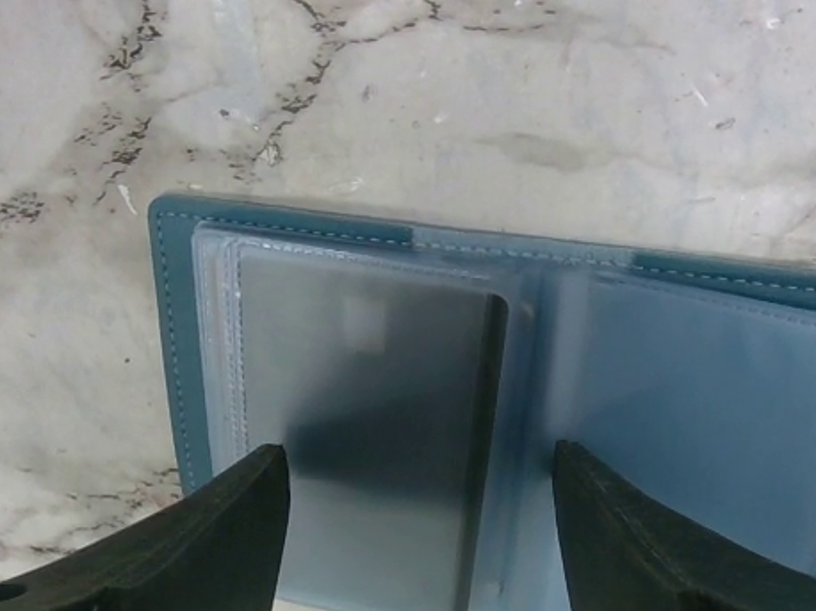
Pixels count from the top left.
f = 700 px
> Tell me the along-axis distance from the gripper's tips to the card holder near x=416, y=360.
~13 mm
